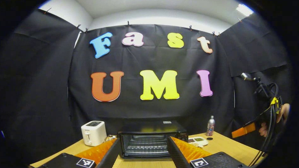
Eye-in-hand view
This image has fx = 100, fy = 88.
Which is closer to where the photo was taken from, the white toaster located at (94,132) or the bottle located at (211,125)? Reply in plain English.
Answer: Of the bottle located at (211,125) and the white toaster located at (94,132), the one nearer the lens is the white toaster.
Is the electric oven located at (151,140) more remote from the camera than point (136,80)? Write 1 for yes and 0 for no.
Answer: 0
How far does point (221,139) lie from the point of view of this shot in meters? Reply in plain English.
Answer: Measured from the camera, point (221,139) is 0.468 metres away.
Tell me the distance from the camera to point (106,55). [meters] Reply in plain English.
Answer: Point (106,55) sits 0.878 metres from the camera.
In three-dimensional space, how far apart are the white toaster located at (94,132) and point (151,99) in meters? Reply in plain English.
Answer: The distance separating the white toaster located at (94,132) and point (151,99) is roughly 0.525 metres.
